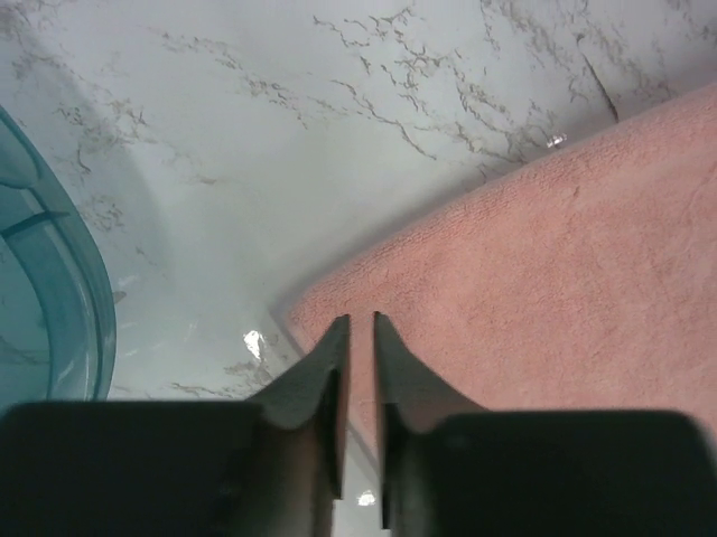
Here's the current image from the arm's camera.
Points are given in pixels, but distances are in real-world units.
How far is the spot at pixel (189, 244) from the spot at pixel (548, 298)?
0.199 m

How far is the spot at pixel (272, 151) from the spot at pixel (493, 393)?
0.181 m

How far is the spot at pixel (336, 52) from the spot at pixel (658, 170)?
0.199 m

